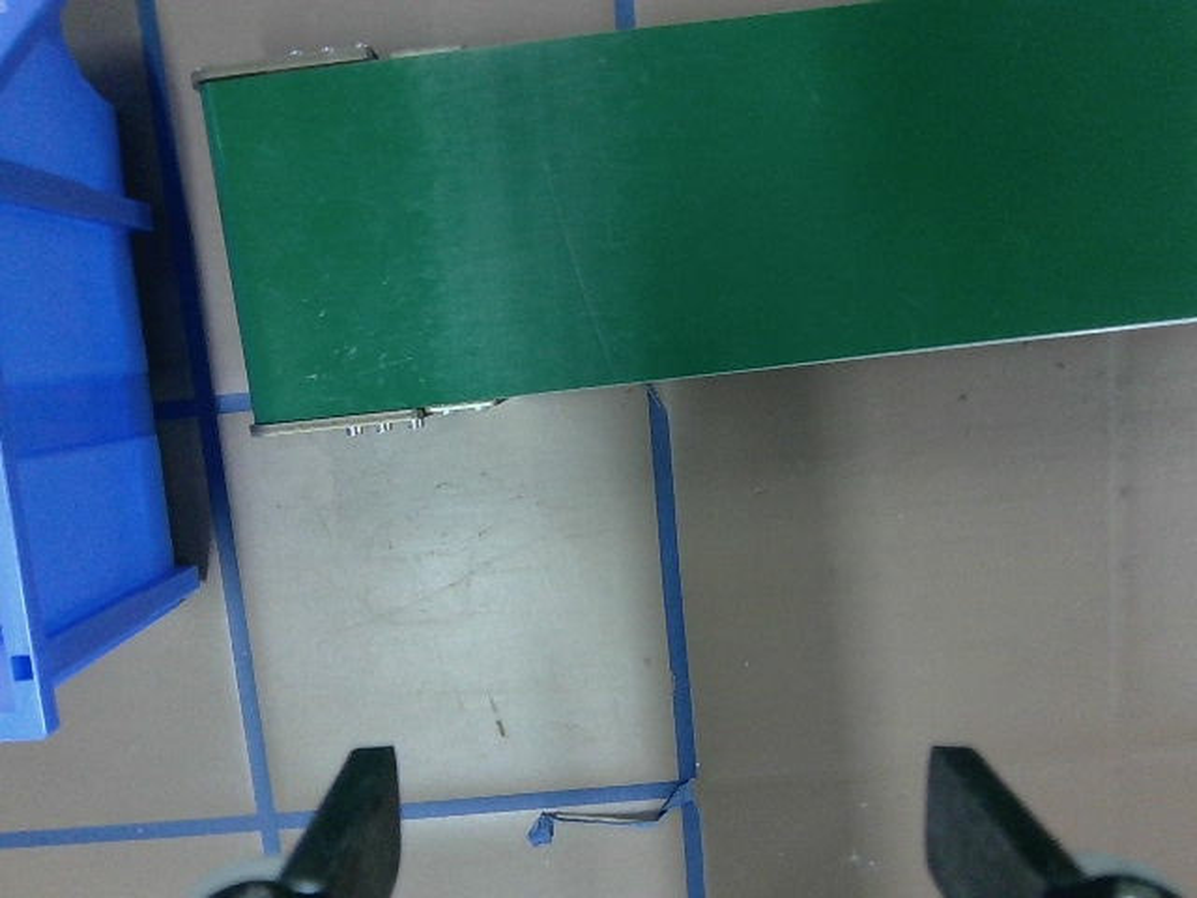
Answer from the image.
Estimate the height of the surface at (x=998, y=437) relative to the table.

0.0 cm

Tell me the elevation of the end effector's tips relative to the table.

30.8 cm

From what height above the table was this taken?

45.9 cm

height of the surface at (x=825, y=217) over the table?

7.0 cm

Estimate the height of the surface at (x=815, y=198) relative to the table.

7.0 cm

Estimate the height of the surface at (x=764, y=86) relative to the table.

6.9 cm

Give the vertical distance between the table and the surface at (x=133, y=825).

0.0 cm

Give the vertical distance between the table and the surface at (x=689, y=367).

7.2 cm

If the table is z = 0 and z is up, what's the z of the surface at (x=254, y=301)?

6.9 cm

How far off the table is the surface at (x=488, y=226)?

6.9 cm

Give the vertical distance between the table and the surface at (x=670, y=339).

7.1 cm

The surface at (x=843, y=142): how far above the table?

6.9 cm

